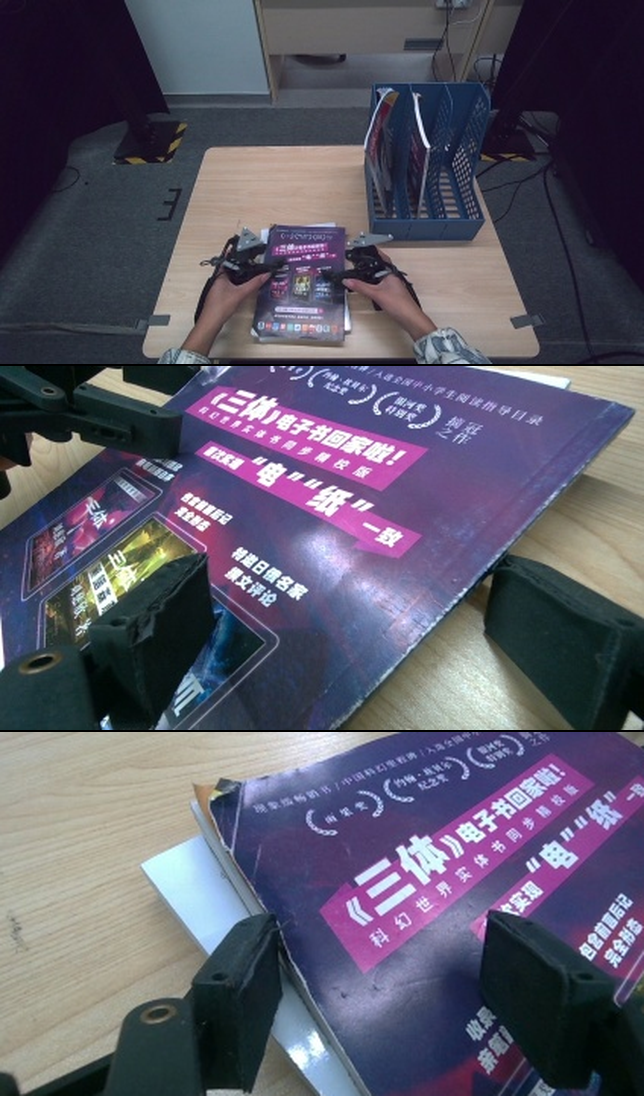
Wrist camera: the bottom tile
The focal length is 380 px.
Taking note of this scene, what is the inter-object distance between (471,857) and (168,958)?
4.33 inches

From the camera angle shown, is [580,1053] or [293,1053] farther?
[293,1053]

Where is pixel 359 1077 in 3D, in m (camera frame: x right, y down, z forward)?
(0.009, 0.039, 0.089)

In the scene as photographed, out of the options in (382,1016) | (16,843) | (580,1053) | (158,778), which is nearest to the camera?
(580,1053)

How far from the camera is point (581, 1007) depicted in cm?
5.7

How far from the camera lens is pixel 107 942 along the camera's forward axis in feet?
0.443

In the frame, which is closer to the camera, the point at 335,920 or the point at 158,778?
the point at 335,920

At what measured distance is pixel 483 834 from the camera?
0.135m

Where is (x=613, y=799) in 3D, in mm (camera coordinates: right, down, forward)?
(115, -45, 144)

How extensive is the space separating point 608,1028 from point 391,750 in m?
0.133

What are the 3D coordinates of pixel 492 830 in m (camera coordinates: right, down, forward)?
(0.063, -0.031, 0.136)

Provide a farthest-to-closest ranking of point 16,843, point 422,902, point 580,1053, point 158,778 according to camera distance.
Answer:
1. point 158,778
2. point 16,843
3. point 422,902
4. point 580,1053

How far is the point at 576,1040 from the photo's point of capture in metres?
0.058

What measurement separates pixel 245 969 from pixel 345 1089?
44 millimetres

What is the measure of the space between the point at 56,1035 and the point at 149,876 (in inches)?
2.19

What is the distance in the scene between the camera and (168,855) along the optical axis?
0.134 m

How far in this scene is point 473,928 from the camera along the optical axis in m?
0.102

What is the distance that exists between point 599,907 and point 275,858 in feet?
0.322

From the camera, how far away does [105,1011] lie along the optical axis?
0.122m

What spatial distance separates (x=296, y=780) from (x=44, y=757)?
0.134 metres

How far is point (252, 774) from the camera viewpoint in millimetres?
183

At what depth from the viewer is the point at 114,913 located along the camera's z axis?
0.464ft

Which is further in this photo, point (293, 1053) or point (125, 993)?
point (125, 993)
